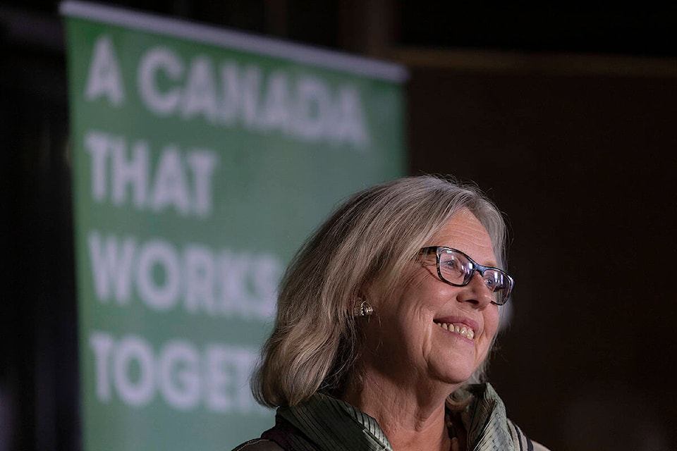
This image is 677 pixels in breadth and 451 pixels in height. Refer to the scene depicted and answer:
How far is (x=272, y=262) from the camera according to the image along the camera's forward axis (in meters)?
6.89

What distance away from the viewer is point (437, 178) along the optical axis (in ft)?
15.4

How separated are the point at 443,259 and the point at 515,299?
4187 millimetres

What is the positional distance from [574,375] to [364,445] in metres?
4.26

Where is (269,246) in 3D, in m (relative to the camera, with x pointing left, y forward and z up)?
(0.22, 6.91, -0.07)

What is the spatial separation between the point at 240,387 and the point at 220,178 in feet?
2.31

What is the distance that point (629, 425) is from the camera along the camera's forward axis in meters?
8.21

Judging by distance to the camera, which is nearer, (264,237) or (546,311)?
(264,237)

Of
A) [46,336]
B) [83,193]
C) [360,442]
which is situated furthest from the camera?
[46,336]

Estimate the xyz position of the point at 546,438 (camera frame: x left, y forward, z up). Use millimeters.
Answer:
(-814, 8281, -833)

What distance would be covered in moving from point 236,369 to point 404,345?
8.17 feet

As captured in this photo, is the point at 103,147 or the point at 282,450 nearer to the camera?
the point at 282,450

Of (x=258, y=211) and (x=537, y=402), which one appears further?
(x=537, y=402)

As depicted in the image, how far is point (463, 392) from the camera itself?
4516 millimetres

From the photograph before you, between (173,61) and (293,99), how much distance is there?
0.59m

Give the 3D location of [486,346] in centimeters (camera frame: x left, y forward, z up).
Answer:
(-30, 424, -24)

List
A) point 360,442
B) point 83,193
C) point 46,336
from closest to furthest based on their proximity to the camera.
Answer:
point 360,442 → point 83,193 → point 46,336

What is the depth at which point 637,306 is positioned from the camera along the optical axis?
8.46 meters

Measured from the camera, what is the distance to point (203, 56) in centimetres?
688

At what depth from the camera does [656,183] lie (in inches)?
340

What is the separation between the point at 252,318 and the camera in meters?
6.77

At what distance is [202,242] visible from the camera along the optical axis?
6.64 meters

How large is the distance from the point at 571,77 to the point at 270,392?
178 inches
